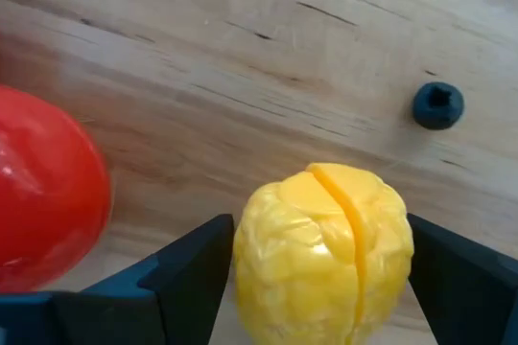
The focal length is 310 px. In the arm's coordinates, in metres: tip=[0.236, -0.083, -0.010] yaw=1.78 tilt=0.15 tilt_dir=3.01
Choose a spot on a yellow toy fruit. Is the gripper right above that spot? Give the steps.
Yellow toy fruit: at (323, 248)
Where the gripper would land: (319, 226)
Gap right in the image ≈ -0.003 m
Gap up in the image ≈ 0.008 m (as if seen from straight overhead; perspective puts the point's pixel below the landing spot)
Image right, in the arm's axes = (cos(yaw), sin(yaw)) = (cos(1.78), sin(1.78)) = (-0.208, 0.978)
Image up, in the arm's axes = (-sin(yaw), cos(yaw)) = (-0.978, -0.208)
Move = gap right × image right + gap up × image up = -0.003 × (-0.208, 0.978) + 0.008 × (-0.978, -0.208) = (-0.007, -0.005) m
Goal = tip + move = (0.236, -0.083) + (-0.007, -0.005) = (0.229, -0.088) m
Distance to move = √((-0.007)² + (-0.005)²) = 0.009 m
Lined up (within 0.02 m)? 0.009 < 0.02, so yes
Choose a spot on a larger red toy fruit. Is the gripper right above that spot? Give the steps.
Larger red toy fruit: at (29, 182)
Where the gripper would land: (319, 226)
Gap right in the image ≈ -0.066 m
Gap up in the image ≈ 0.026 m
Image right, in the arm's axes = (cos(yaw), sin(yaw)) = (cos(1.78), sin(1.78)) = (-0.208, 0.978)
Image up, in the arm's axes = (-sin(yaw), cos(yaw)) = (-0.978, -0.208)
Move = gap right × image right + gap up × image up = -0.066 × (-0.208, 0.978) + 0.026 × (-0.978, -0.208) = (-0.012, -0.070) m
Goal = tip + move = (0.236, -0.083) + (-0.012, -0.070) = (0.224, -0.153) m
Distance to move = √((-0.012)² + (-0.070)²) = 0.071 m
Lined up (within 0.02 m)? 0.071 ≥ 0.02, so no
